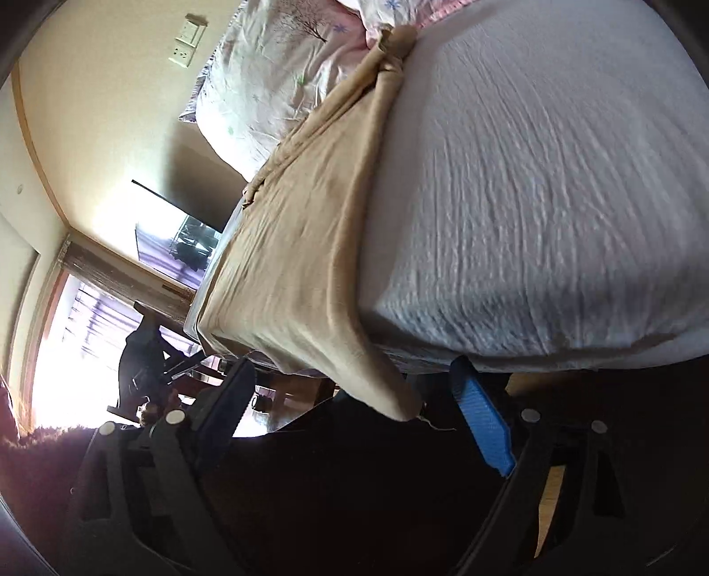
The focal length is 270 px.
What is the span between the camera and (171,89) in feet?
1.84

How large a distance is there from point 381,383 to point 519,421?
0.06 metres

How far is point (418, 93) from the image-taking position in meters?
0.17

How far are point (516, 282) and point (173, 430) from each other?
0.351ft

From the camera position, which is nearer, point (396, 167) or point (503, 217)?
point (503, 217)

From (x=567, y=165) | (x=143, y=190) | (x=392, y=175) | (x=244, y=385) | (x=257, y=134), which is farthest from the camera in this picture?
(x=143, y=190)

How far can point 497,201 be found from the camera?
7.9cm

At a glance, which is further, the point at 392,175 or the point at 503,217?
the point at 392,175

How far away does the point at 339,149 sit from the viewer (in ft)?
0.74

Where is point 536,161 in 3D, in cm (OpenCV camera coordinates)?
(6.3, -4.4, 7.0)

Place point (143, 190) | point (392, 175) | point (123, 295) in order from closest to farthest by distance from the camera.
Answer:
1. point (392, 175)
2. point (143, 190)
3. point (123, 295)

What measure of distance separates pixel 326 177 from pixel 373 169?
76 mm

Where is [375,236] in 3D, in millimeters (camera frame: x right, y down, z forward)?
(10, -25, 126)

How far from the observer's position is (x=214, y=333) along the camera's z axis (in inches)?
12.75

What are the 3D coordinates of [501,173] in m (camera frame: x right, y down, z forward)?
(0.053, -0.042, 0.081)

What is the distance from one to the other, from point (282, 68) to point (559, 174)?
55.6cm

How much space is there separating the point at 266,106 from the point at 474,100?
0.52 metres

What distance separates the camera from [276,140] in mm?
544

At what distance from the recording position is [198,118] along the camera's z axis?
58.8 centimetres

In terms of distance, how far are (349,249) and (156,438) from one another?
10.9 cm

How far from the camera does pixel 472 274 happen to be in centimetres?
7.8

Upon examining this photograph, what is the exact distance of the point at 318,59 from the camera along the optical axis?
37.1 cm

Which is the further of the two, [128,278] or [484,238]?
[128,278]
